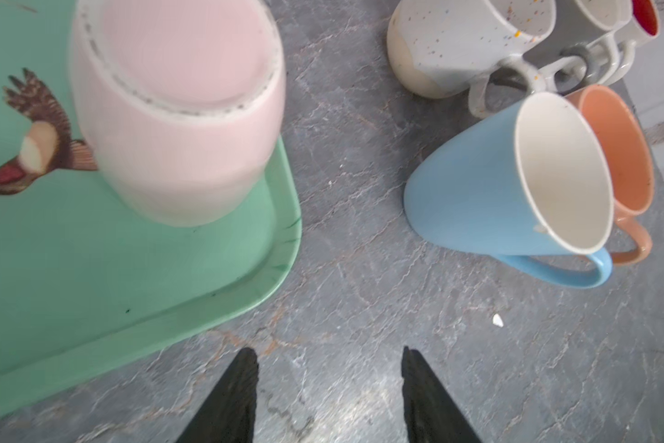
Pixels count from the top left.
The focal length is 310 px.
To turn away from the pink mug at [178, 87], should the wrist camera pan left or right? right
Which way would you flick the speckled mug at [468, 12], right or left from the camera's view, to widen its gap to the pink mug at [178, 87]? right
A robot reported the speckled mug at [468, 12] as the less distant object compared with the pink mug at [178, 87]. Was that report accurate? no
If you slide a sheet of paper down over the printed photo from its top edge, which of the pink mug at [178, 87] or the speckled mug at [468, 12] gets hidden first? the speckled mug
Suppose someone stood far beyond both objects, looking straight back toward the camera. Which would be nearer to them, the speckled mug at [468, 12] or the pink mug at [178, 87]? the speckled mug
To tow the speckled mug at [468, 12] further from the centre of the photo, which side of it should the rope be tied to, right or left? right
